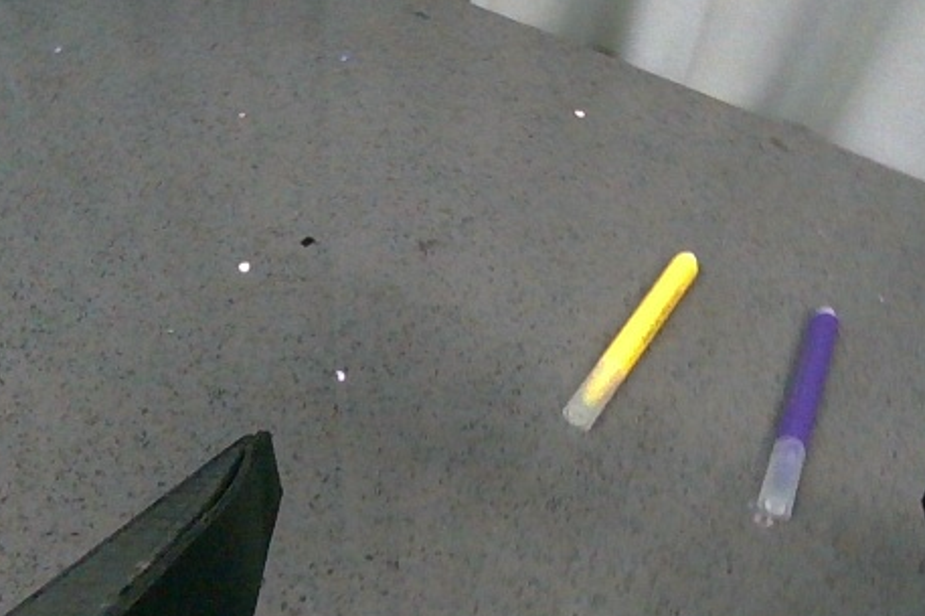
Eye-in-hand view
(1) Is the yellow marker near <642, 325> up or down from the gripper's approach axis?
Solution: Go down.
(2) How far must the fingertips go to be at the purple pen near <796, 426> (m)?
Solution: 0.321 m from the fingertips.
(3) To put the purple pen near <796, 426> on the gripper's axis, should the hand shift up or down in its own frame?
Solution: Shift down.
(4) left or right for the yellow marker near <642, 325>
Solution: Right, judging by the image.
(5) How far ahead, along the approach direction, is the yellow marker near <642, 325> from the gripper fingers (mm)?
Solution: I'd say 283 mm.
